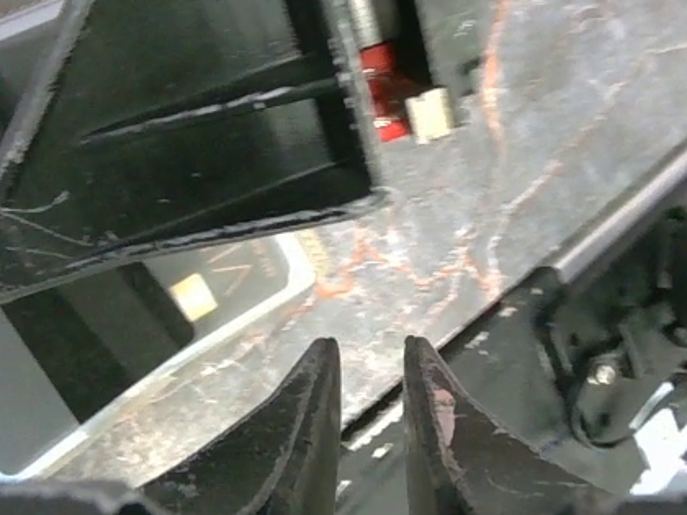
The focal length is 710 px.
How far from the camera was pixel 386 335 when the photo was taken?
0.242m

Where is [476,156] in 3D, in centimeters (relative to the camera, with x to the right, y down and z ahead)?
(5.2, -3.9, 27.3)

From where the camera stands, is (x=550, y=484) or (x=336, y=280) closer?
(x=550, y=484)

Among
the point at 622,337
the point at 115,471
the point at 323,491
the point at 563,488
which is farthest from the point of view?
the point at 622,337

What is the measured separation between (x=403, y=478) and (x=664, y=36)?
0.267 m

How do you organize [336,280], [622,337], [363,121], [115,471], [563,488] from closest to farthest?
[563,488] → [363,121] → [115,471] → [336,280] → [622,337]

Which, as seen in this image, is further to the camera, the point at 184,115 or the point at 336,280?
the point at 336,280

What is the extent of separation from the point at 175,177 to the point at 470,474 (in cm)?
7.7

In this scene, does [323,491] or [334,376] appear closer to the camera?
[323,491]

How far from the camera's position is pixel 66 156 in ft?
0.404

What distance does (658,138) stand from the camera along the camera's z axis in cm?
34.9

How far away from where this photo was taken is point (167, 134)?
12.4 centimetres

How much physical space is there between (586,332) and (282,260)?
5.63 inches

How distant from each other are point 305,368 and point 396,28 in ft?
0.207

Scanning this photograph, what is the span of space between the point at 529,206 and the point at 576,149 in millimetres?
43

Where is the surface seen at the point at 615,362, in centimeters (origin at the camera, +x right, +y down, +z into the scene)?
(11.6, 4.5, 29.5)

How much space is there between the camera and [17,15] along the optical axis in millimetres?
171

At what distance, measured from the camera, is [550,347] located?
0.929 feet

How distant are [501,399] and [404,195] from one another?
3.54 inches

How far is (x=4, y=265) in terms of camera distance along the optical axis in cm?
13.2

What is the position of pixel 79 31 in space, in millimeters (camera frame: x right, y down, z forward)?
(-41, -36, 114)

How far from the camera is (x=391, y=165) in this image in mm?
248

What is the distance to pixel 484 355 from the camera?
26.9 cm
